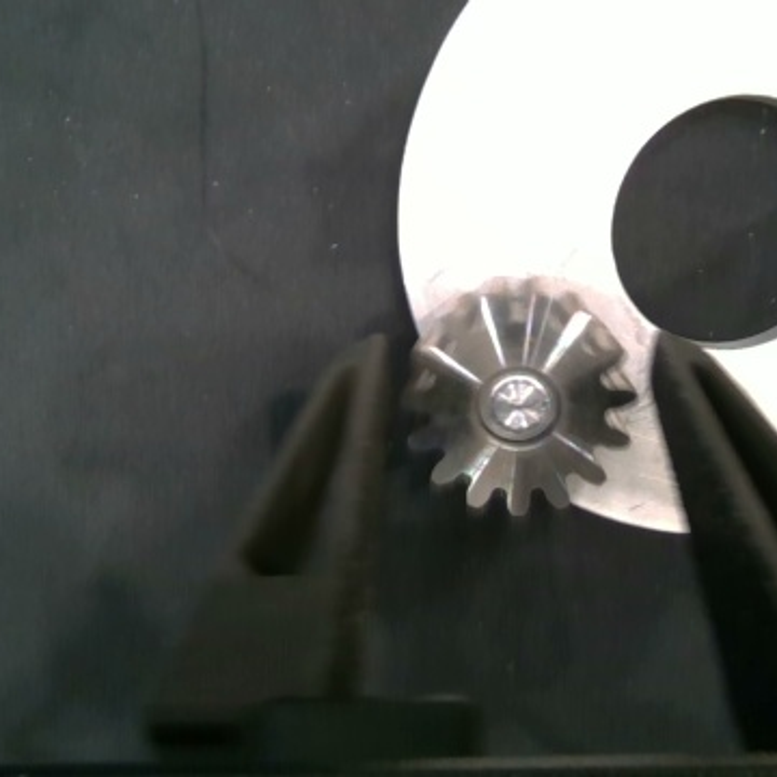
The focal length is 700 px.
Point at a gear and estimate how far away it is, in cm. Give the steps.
Location: (519, 385)
Edges: (411, 383), (605, 411)
Size in the image = sqrt((605 - 411)^2 + (411 - 383)^2) = 196 px
Real size: about 3.4 cm
Depth = focal length * real size / size in the image = 700 * 3.4 / 196 = 12.1 cm
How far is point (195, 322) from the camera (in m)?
0.16
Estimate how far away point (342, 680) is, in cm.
6.9
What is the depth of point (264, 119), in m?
0.15
